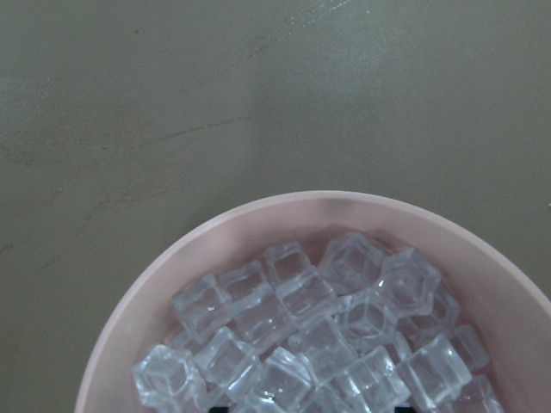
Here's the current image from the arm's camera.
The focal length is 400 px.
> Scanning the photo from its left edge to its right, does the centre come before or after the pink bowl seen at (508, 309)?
Before.
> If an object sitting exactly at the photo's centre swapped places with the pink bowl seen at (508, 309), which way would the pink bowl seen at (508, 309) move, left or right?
Left.
